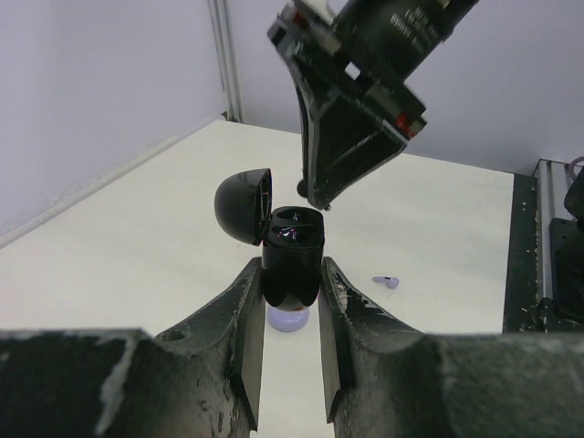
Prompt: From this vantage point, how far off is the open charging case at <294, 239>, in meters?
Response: Looks like 0.122 meters.

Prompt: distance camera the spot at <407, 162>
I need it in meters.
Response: It's roughly 0.713 meters from the lens.

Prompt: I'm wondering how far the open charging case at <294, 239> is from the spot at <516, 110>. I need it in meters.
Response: Estimated: 0.724 meters.

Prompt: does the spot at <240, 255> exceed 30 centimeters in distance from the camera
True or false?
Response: true

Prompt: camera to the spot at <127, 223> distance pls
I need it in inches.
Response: Around 23.2 inches.

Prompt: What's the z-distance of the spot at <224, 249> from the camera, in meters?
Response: It's 0.529 meters away.

